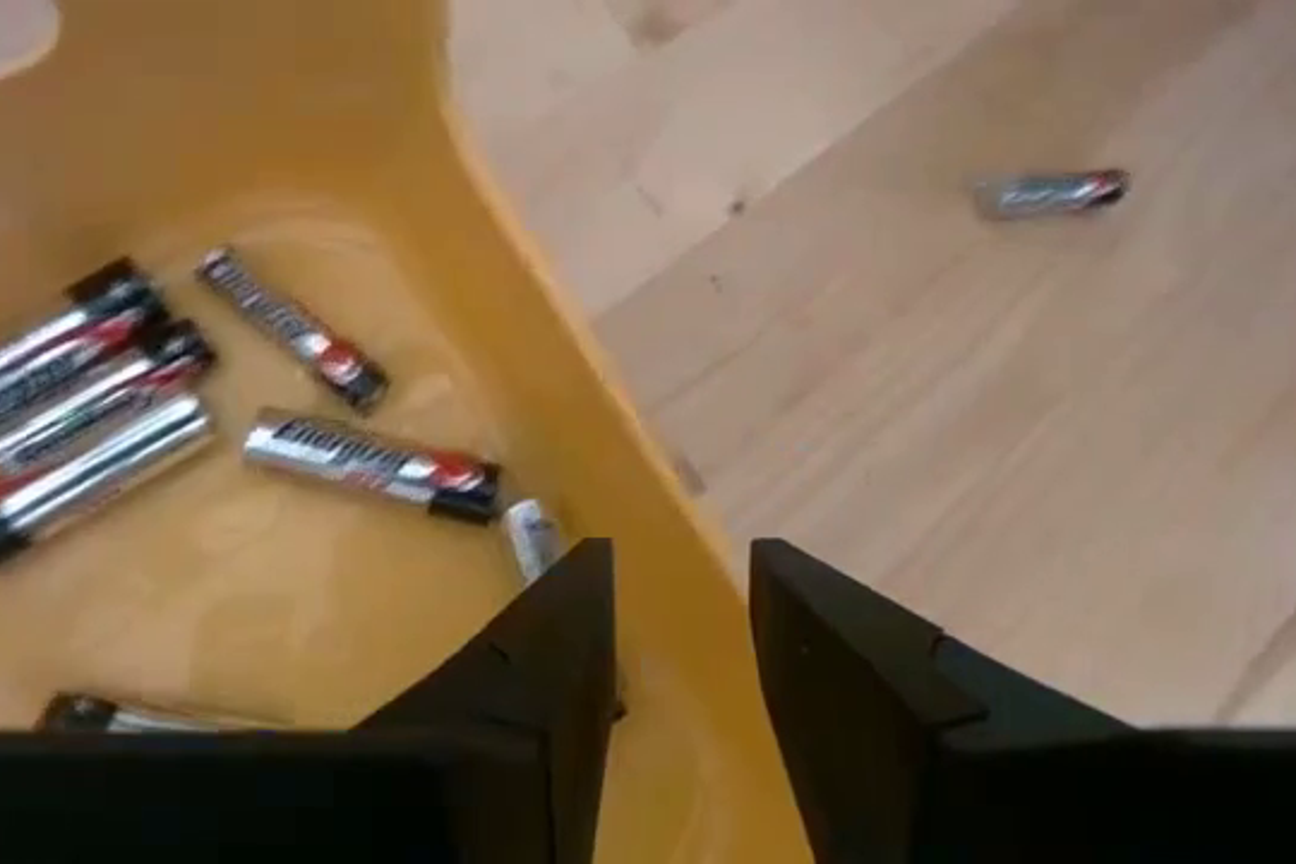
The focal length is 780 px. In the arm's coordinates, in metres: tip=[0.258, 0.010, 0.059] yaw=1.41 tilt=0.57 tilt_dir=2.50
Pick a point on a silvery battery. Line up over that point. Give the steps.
Silvery battery: pixel (34, 502)
Where the gripper would land: (568, 569)
Gap right in the image ≈ -0.101 m
Gap up in the image ≈ 0.013 m
Image right, in the arm's axes = (cos(yaw), sin(yaw)) = (cos(1.41), sin(1.41)) = (0.160, 0.987)
Image up, in the arm's axes = (-sin(yaw), cos(yaw)) = (-0.987, 0.160)
Move = gap right * image right + gap up * image up = -0.101 * (0.160, 0.987) + 0.013 * (-0.987, 0.160) = (-0.029, -0.098) m
Target = tip + move = (0.258, 0.010) + (-0.029, -0.098) = (0.229, -0.088) m
Distance to move = sqrt((-0.029)^2 + (-0.098)^2) = 0.102 m
Lined up already (within 0.02 m)? 0.102 >= 0.02, so no
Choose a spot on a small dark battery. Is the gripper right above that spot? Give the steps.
Small dark battery: pixel (1026, 195)
Where the gripper would land: (568, 569)
Gap right in the image ≈ 0.133 m
Gap up in the image ≈ 0.106 m
Image right, in the arm's axes = (cos(yaw), sin(yaw)) = (cos(1.41), sin(1.41)) = (0.160, 0.987)
Image up, in the arm's axes = (-sin(yaw), cos(yaw)) = (-0.987, 0.160)
Move = gap right * image right + gap up * image up = 0.133 * (0.160, 0.987) + 0.106 * (-0.987, 0.160) = (-0.083, 0.148) m
Target = tip + move = (0.258, 0.010) + (-0.083, 0.148) = (0.175, 0.158) m
Distance to move = sqrt((-0.083)^2 + 0.148^2) = 0.170 m
Lined up (within 0.02 m)? 0.170 >= 0.02, so no
